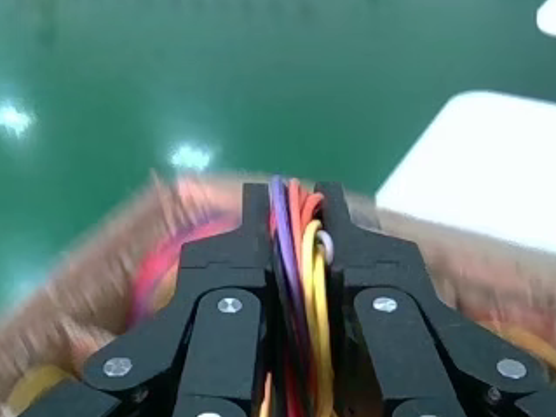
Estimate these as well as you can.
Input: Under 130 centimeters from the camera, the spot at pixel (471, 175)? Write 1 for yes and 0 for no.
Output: 1
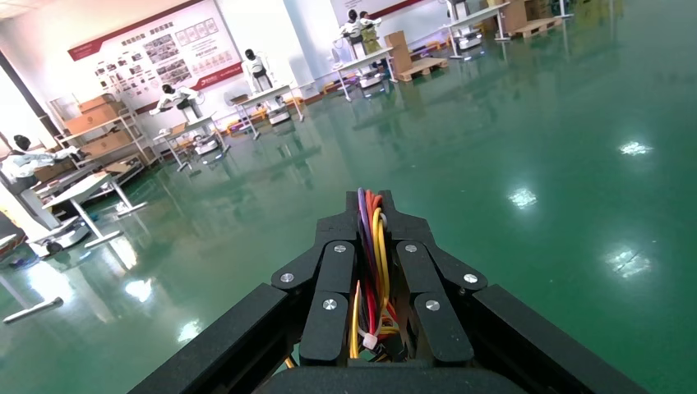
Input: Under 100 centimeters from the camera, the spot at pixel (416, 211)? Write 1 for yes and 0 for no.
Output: 0
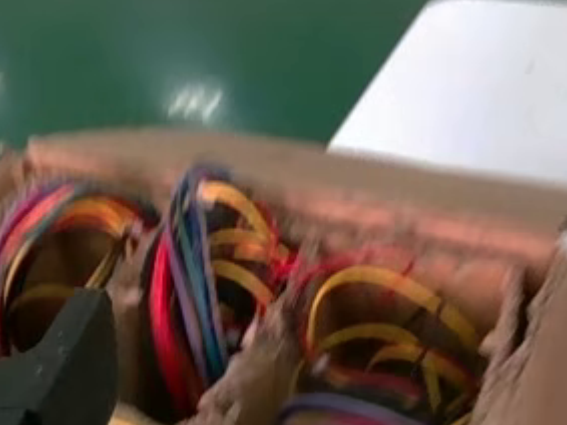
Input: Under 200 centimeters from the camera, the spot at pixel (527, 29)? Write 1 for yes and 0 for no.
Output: 1
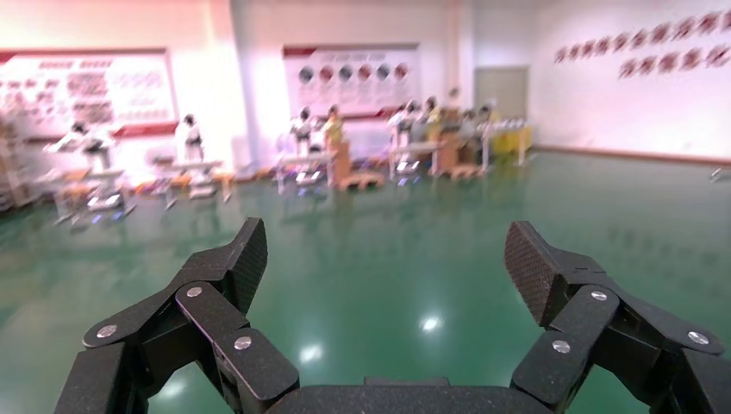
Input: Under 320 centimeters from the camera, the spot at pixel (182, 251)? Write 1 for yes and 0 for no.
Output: 0
